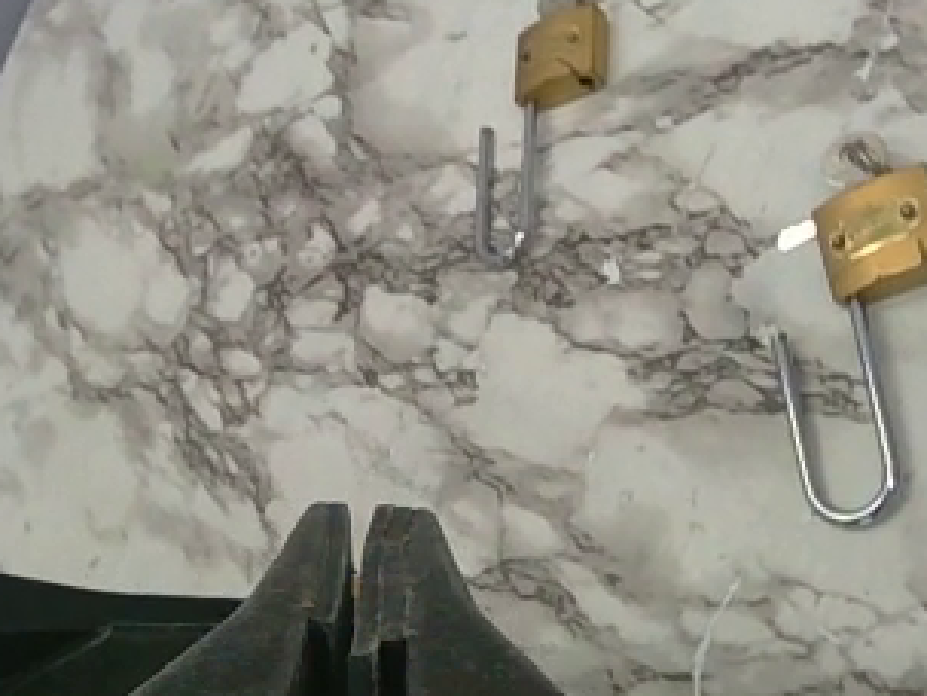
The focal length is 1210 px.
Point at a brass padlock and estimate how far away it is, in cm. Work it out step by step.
Position in the image: (882, 230)
Edge pixels: (869, 180), (899, 292)
Apparent size = sqrt((899 - 869)^2 + (292 - 180)^2) = 116 px
Physical size: about 2.8 cm
Distance = focal length * physical size / apparent size = 1210 * 2.8 / 116 = 29.2 cm
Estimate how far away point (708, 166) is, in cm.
33.8
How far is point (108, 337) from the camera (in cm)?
51.3
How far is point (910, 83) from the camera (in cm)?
30.5
